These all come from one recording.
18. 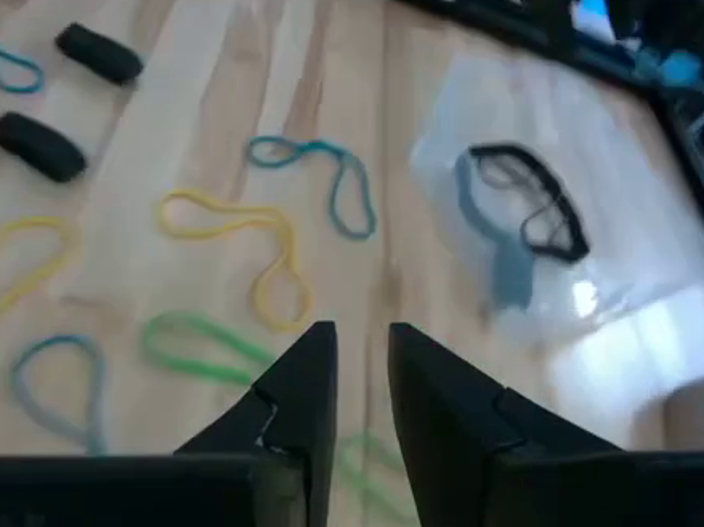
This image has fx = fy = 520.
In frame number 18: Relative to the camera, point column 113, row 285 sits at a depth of 266 millimetres.
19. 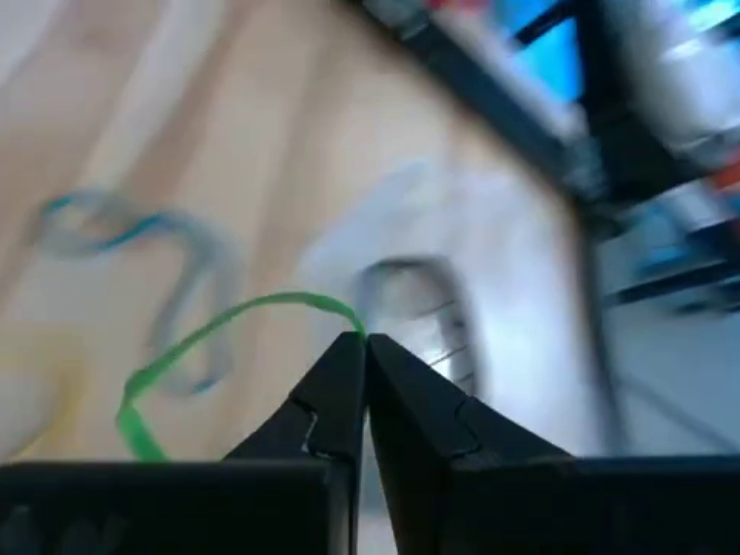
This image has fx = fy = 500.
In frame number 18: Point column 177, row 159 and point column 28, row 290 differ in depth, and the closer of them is point column 28, row 290.
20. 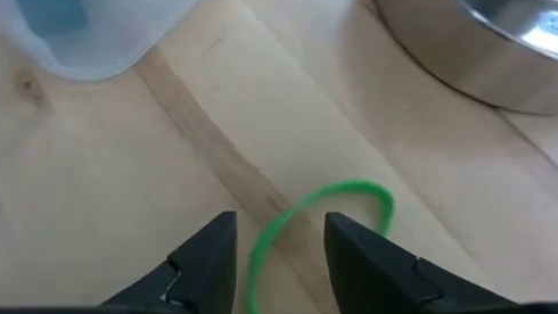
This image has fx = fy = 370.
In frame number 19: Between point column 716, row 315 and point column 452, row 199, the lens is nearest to point column 452, row 199.
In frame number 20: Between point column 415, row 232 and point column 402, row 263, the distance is 63 millimetres.
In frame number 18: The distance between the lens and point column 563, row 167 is 497 millimetres.
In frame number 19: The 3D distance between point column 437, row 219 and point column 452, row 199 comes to 35 millimetres.
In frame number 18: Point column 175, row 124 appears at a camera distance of 344 millimetres.
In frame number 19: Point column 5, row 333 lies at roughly 175 millimetres from the camera.
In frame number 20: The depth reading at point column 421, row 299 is 62 millimetres.
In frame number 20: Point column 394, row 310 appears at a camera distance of 69 millimetres.
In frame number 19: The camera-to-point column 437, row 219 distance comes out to 394 millimetres.
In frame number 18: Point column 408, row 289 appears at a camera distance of 343 millimetres.
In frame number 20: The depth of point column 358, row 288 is 84 millimetres.
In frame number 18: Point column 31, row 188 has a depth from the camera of 278 millimetres.
